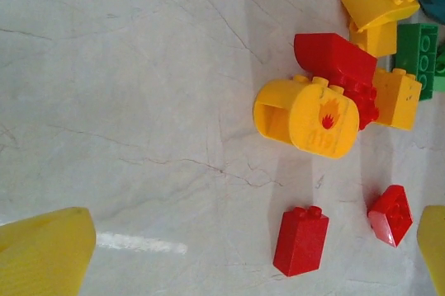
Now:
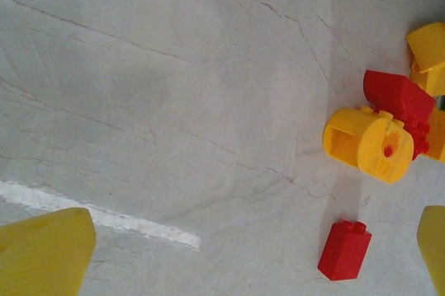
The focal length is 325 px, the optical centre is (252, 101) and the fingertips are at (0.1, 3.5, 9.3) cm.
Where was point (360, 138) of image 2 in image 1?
[289, 111]
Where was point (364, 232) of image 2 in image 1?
[320, 217]
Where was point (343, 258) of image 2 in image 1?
[298, 249]
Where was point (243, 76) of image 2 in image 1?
[131, 52]
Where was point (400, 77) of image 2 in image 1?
[329, 35]
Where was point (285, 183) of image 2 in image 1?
[213, 175]
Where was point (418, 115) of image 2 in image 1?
[359, 77]
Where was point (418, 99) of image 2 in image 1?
[355, 60]
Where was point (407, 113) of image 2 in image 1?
[345, 77]
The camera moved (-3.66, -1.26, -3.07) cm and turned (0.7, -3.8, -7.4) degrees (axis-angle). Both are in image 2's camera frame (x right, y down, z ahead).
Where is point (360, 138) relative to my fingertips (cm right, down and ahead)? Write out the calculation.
Match in image 1: (289, 111)
Lens distortion: small
With the camera's turn undone = (289, 111) rotated by (-0.7, 3.8, 7.4) degrees = (309, 121)
Shift in x = 309 - 360 = -51 px
Pixels from centre = 309 - 252 = 57 px
Depth = (focal length · move right - pixels from centre · move ahead) / shift = (325 · (-3.66) - 57 · (-3.07)) / (-51) = (-1189.5 - (-174.99)) / (-51) = -1014.51 / (-51) = 19.9 cm
Right of the camera = (x - centre x) · depth / focal length = (360 - 252) · 19.9 / 325 = 6.6 cm
Down from the camera = (y - centre y) · depth / focal length = (138 - 101) · 19.9 / 325 = 2.3 cm
From the fingertips = (right, down, depth) - fingertips = (6.6, 2.3, 19.9) - (0.1, 3.5, 9.3) = (6.5, -1.2, 10.6) cm
Would the fingertips close on that exact spot? no
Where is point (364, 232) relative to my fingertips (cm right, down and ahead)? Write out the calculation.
Match in image 1: (320, 217)
Lens distortion: small
With the camera's turn undone = (320, 217) rotated by (-0.7, 3.8, 7.4) degrees = (327, 233)
Shift in x = 327 - 364 = -37 px
Pixels from centre = 327 - 252 = 75 px
Depth = (focal length · move right - pixels from centre · move ahead) / shift = (325 · (-3.66) - 75 · (-3.07)) / (-37) = (-1189.5 - (-230.25)) / (-37) = -959.25 / (-37) = 25.9 cm
Right of the camera ≈ 9.0 cm
Down from the camera ≈ 10.6 cm
From the fingertips = (right, down, depth) - fingertips = (9.0, 10.6, 25.9) - (0.1, 3.5, 9.3) = (8.9, 7.1, 16.6) cm
Would the fingertips close on that exact spot? no
